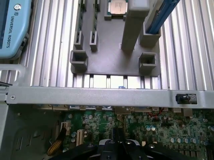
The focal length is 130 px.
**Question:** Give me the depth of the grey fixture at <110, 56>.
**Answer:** About 31.3 centimeters from the camera.

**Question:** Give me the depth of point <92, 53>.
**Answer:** About 31.5 centimeters from the camera.

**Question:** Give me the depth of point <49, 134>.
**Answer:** About 21.7 centimeters from the camera.

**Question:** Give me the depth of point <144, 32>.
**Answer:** About 28.4 centimeters from the camera.

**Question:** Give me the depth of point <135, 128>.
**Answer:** About 26.0 centimeters from the camera.

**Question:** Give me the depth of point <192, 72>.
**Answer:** About 30.5 centimeters from the camera.

